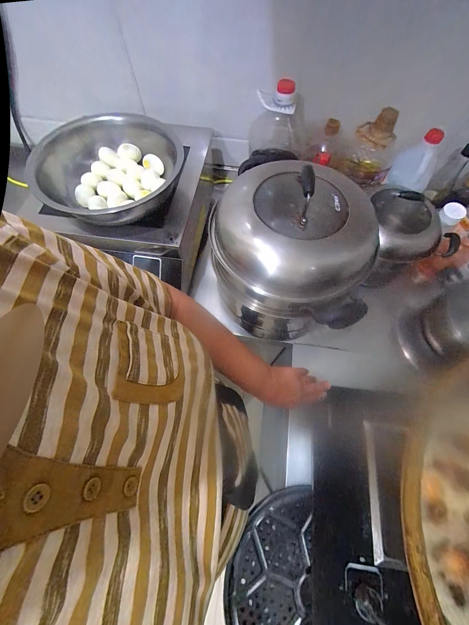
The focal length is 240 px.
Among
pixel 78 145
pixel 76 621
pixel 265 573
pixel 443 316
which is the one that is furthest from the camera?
pixel 443 316

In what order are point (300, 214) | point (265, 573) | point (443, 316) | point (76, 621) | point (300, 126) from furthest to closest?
point (443, 316) → point (300, 126) → point (265, 573) → point (300, 214) → point (76, 621)

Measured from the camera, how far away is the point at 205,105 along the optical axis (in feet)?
2.48

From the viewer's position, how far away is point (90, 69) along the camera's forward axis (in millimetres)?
753

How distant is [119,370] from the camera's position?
20.7 cm

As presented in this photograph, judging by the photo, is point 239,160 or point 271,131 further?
point 239,160

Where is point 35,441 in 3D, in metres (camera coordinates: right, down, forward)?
(-0.114, 0.074, 0.140)

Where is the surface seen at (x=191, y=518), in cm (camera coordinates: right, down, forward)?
(-4.0, 19.0, 22.5)

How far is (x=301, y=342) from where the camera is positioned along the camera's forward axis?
0.67m

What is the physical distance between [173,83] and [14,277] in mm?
925

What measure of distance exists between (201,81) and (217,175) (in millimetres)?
257

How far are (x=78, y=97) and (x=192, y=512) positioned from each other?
119.1 cm

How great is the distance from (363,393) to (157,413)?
45.4 centimetres

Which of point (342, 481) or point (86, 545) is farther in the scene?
point (342, 481)

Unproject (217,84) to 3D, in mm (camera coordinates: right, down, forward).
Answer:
(-47, -613, 655)

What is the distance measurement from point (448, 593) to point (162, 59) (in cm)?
129.1

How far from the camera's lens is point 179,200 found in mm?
678

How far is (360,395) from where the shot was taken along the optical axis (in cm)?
51.2

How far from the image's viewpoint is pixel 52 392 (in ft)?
0.51

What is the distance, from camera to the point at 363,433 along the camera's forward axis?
19.50 inches

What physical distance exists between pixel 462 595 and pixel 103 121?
3.425 ft

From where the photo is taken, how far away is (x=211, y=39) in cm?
55.3
